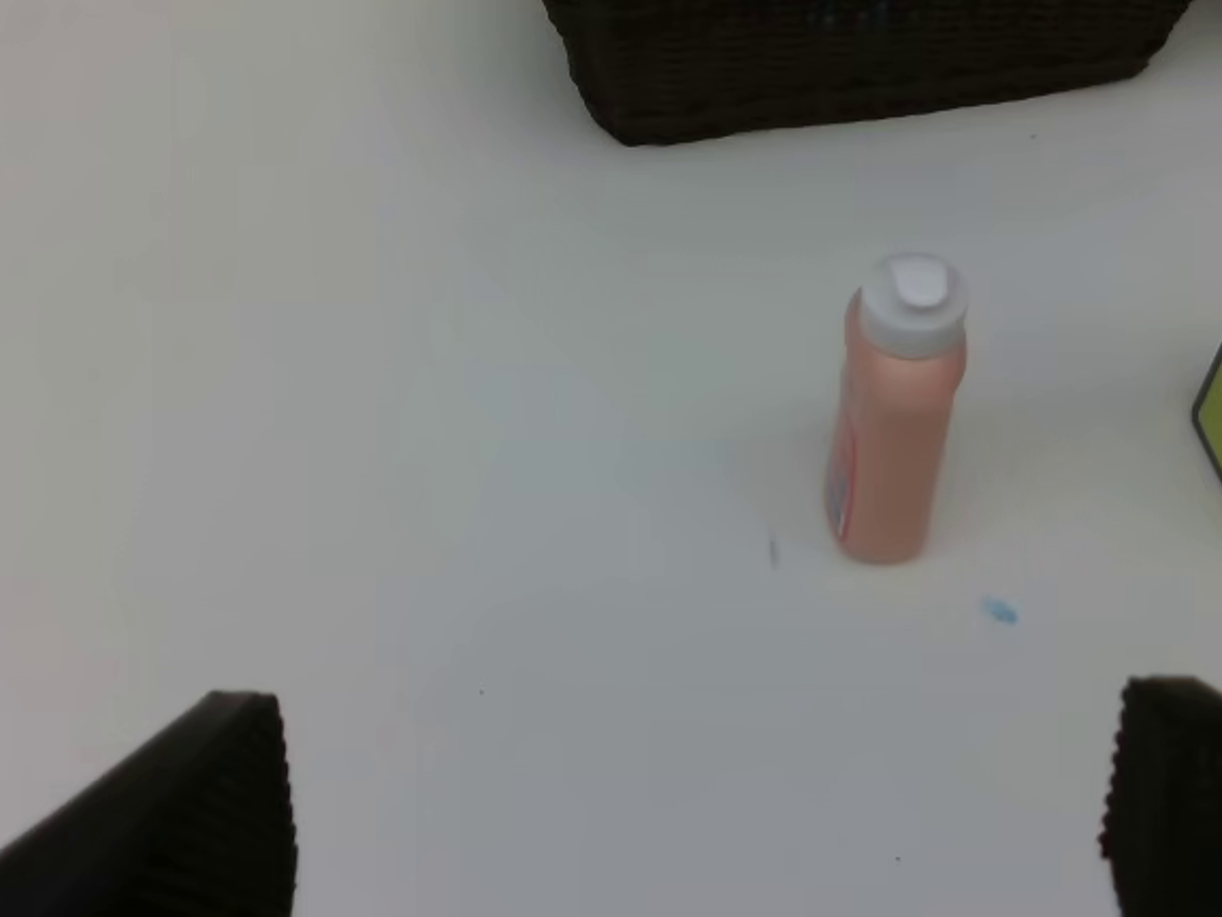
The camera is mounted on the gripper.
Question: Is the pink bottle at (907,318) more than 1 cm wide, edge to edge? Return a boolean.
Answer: True

